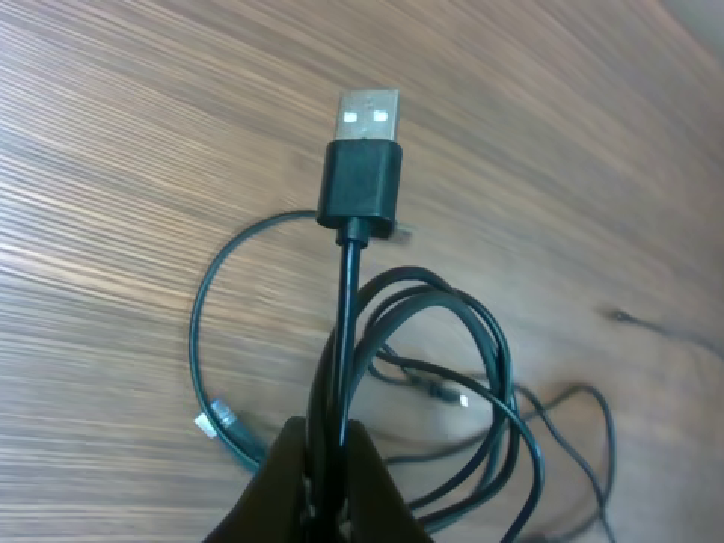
The distance between the camera and the small pale connector at column 225, row 427 comes out to two hundred thirty-one millimetres.
Looking at pixel column 219, row 136 and pixel column 513, row 506, the one further back is pixel column 513, row 506.
Pixel column 509, row 436 lies at roughly three hundred twenty-nine millimetres from the camera.
The real-world distance between pixel column 509, row 436 and pixel column 312, row 284 is approximately one hundred seventy-four millimetres.
Pixel column 312, row 284 sits two hundred sixty-one millimetres from the camera.
The depth of pixel column 284, row 139 is two hundred fifty-six millimetres.
Pixel column 181, row 110 appears at a camera distance of two hundred twenty-eight millimetres.
From the viewpoint of this photo, pixel column 424, row 516 is two hundred ninety-three millimetres away.
